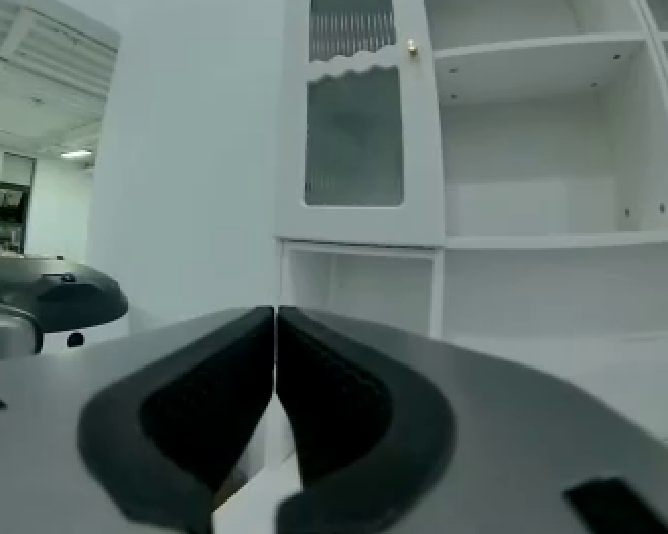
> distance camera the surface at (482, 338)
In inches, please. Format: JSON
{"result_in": 27.5}
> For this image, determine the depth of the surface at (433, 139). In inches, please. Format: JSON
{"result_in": 17.5}
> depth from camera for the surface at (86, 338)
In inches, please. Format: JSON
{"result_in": 28.9}
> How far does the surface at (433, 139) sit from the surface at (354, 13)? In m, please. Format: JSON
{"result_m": 0.301}
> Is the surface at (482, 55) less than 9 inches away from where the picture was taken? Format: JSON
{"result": false}
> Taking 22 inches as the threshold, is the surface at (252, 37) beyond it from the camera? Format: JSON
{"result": true}
